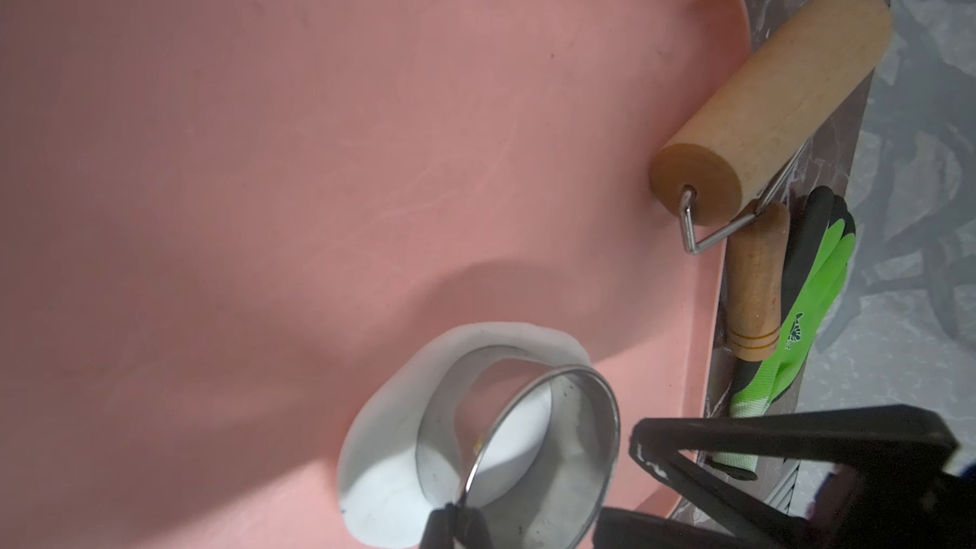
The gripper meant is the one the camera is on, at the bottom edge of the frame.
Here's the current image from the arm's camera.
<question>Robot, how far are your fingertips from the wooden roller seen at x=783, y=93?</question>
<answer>189 mm</answer>
